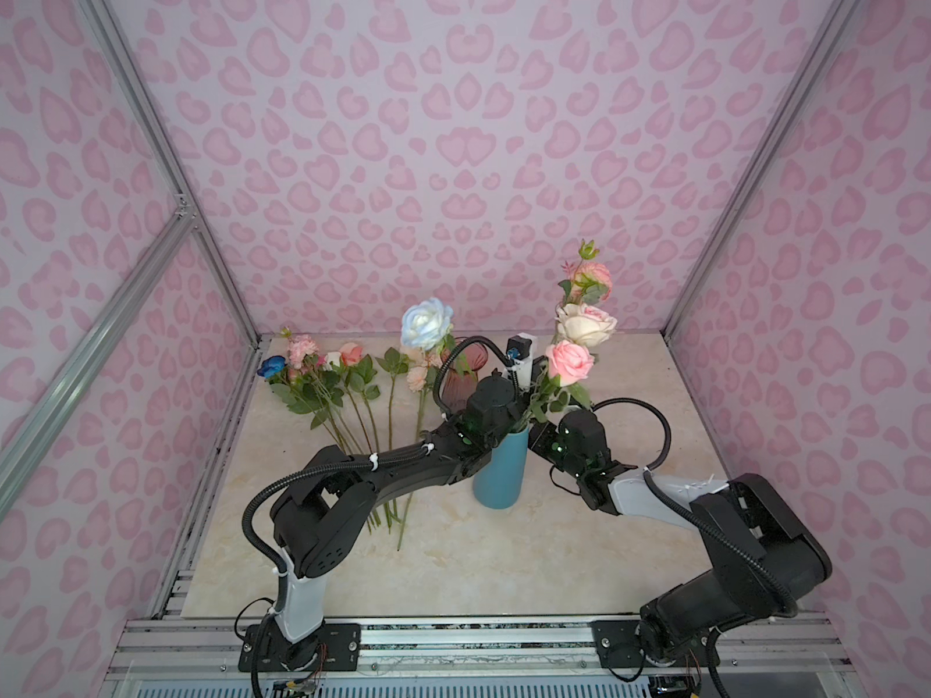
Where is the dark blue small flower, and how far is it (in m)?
(273, 366), 1.073 m
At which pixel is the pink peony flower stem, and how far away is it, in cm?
(301, 346), 104.8 cm
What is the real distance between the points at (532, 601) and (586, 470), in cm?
28.0
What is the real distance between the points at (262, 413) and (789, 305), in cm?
116.8
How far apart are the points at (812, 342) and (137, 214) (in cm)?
128.1
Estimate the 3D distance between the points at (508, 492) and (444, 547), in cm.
17.1
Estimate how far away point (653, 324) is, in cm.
125.1
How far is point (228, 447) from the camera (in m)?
1.035
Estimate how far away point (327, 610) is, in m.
0.800
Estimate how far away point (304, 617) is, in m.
0.610
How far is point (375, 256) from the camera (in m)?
1.076
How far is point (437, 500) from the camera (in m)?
0.923
